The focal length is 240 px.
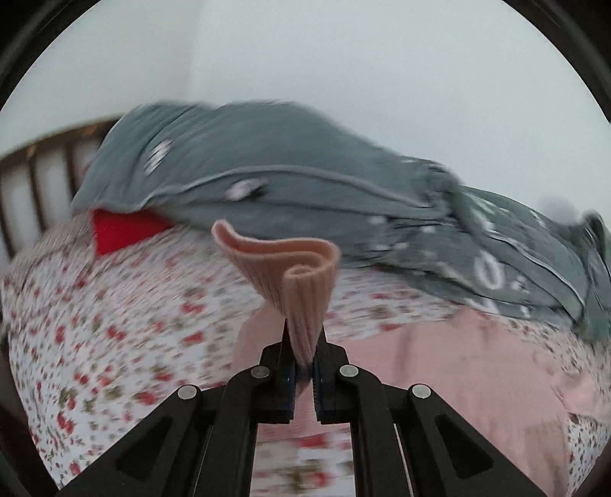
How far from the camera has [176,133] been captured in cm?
42.7

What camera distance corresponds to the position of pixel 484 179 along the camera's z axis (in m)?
0.55

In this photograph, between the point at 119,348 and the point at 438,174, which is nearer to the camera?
the point at 119,348

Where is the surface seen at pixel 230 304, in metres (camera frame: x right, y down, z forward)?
(-0.113, 0.060, 0.357)

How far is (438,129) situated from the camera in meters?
0.54

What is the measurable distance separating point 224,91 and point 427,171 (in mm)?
737

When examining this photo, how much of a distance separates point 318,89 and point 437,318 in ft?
2.32

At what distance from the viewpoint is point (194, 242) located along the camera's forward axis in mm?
511

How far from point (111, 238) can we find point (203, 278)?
1.002ft

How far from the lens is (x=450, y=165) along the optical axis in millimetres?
577

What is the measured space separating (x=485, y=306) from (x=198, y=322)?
0.55m

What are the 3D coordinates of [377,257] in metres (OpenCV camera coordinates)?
(0.145, -0.017, 0.435)

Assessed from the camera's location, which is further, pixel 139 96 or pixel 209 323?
pixel 139 96

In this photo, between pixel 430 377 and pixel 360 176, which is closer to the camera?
pixel 430 377

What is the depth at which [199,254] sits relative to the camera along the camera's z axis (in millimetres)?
474

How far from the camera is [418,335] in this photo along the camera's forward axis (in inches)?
13.34

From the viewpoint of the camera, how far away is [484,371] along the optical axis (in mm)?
262
